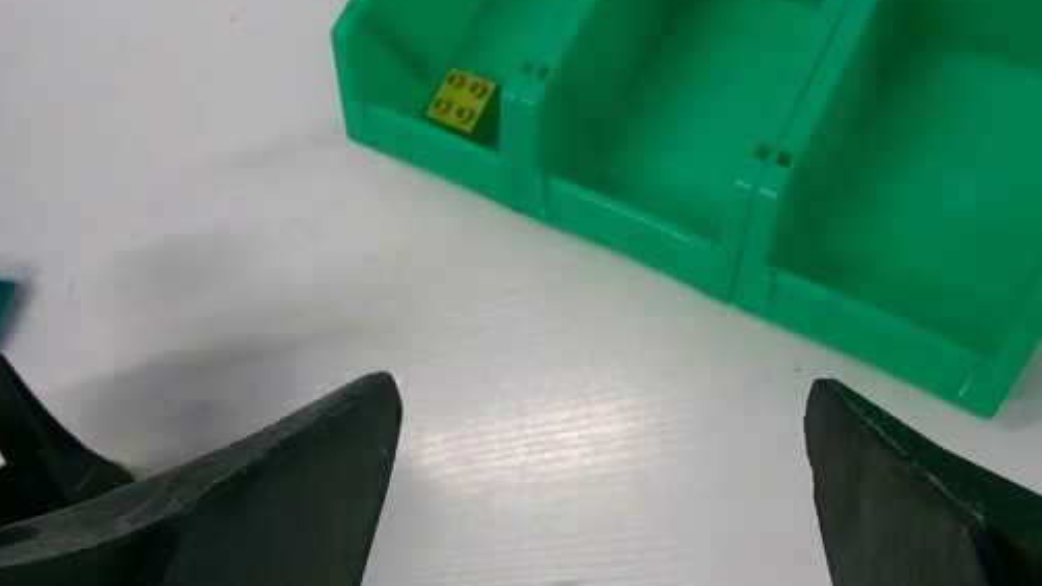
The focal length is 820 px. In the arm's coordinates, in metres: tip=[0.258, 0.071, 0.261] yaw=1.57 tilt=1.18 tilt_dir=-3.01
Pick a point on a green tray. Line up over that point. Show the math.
Green tray: pixel (829, 61)
Where the gripper would land: (784, 482)
Gap right in the picture ≈ 0.037 m
Gap up in the picture ≈ 0.167 m
Picture right, in the arm's axes = (cos(yaw), sin(yaw)) = (cos(1.57), sin(1.57)) = (0.001, 1.000)
Picture up, in the arm's axes = (-sin(yaw), cos(yaw)) = (-1.000, 0.001)
Move = gap right × picture right + gap up × picture up = 0.037 × (0.001, 1.000) + 0.167 × (-1.000, 0.001) = (-0.167, 0.037) m
Goal = tip + move = (0.258, 0.071) + (-0.167, 0.037) = (0.091, 0.108) m
Distance to move = √((-0.167)² + 0.037²) = 0.171 m
Lined up before the move (within 0.02 m)? 0.171 ≥ 0.02, so no
